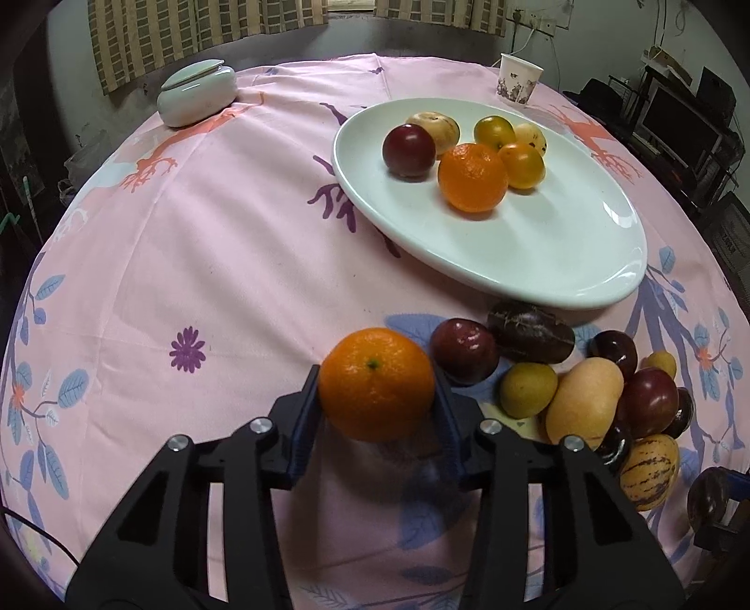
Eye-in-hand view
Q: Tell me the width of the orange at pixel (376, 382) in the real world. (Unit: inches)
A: 1.6 inches
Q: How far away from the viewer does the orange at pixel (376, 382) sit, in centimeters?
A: 9.3 centimeters
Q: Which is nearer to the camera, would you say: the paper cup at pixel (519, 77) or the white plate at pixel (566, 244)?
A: The white plate
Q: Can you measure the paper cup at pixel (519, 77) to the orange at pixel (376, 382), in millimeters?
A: 474 millimeters
